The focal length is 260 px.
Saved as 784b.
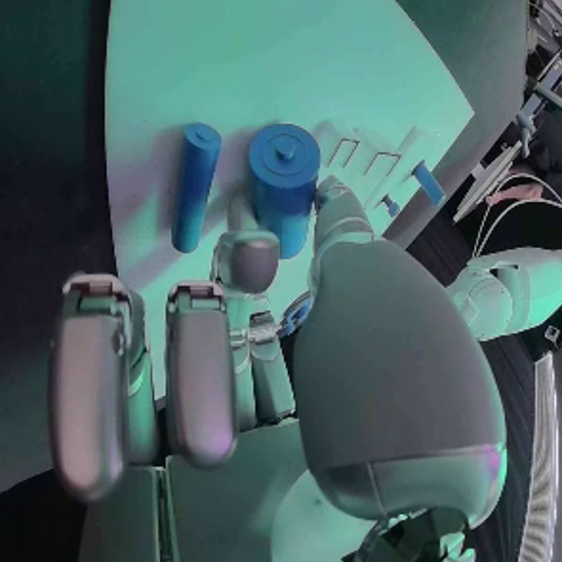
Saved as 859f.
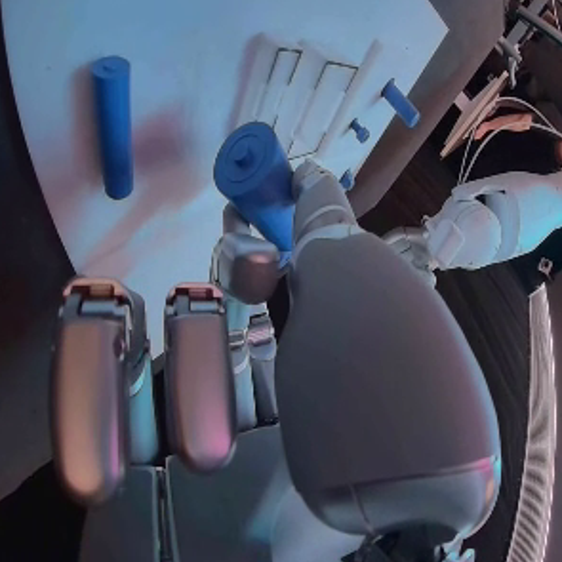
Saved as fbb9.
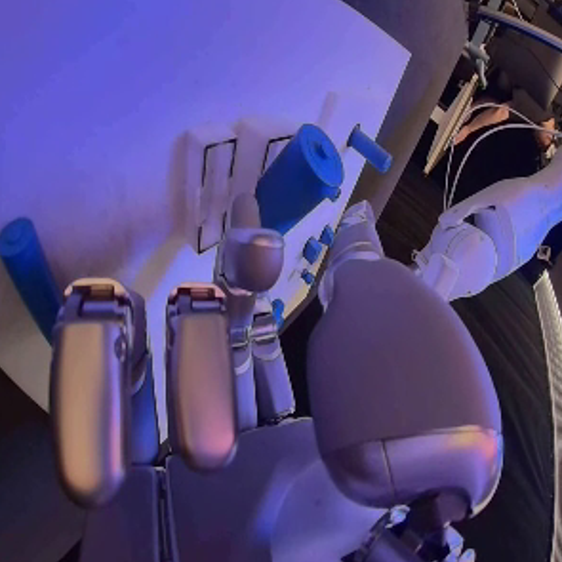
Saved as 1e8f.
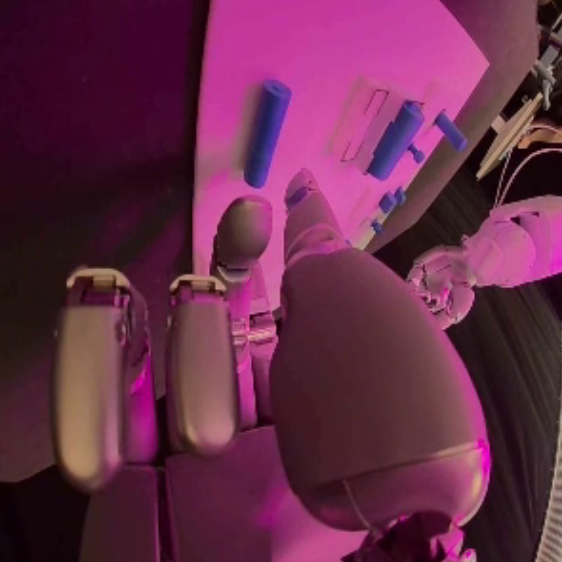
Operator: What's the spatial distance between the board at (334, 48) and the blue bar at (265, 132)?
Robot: ~0.057 m
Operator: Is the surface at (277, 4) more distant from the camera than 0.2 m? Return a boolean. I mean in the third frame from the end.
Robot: false
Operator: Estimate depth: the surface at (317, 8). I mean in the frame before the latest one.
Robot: ~0.110 m
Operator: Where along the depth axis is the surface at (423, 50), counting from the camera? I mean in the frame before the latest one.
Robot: ~0.262 m
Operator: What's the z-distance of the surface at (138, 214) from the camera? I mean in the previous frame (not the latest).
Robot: ~0.106 m
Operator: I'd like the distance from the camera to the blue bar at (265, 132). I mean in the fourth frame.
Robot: ~0.119 m
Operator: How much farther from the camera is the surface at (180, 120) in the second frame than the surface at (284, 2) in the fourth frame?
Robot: 0.030 m
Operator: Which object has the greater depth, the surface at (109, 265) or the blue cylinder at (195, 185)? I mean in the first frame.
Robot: the surface at (109, 265)
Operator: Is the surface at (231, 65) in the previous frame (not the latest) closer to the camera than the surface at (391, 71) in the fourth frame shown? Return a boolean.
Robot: true
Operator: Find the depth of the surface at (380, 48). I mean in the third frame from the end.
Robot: ~0.172 m
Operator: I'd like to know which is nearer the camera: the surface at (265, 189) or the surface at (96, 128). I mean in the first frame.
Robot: the surface at (96, 128)
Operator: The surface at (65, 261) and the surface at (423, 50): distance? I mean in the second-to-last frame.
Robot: ~0.415 m
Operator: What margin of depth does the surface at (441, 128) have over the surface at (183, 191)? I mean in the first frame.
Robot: ~0.128 m
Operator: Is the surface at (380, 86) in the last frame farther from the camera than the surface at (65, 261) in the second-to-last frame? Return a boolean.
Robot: true
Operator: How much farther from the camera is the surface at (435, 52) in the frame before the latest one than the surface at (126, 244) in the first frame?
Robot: 0.191 m
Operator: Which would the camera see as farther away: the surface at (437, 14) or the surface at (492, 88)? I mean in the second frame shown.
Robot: the surface at (492, 88)
